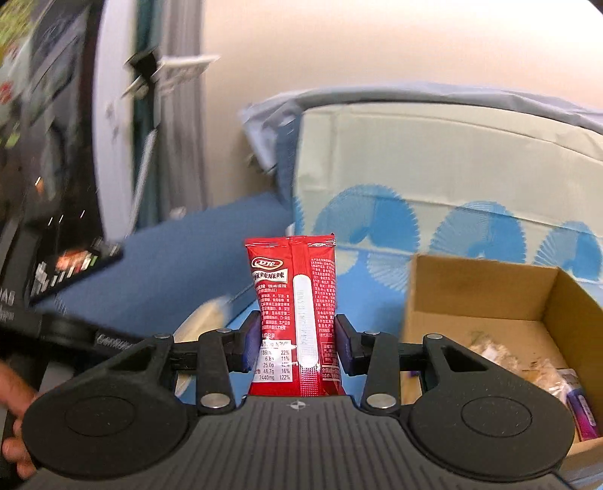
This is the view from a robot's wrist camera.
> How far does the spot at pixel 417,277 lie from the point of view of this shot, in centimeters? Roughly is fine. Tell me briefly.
The distance from the camera to the spot at pixel 417,277 is 43 cm.
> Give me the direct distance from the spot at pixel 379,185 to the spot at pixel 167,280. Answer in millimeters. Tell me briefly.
Going straight from the spot at pixel 379,185 to the spot at pixel 167,280 covers 535 mm.
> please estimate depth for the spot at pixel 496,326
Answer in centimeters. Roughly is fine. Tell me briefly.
Along the camera's viewing axis, the spot at pixel 496,326 is 38 cm out.
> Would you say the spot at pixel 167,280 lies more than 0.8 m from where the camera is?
No.
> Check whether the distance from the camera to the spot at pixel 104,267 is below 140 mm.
No.
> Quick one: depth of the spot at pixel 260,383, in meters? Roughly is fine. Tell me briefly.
The distance from the camera to the spot at pixel 260,383 is 0.12 m.
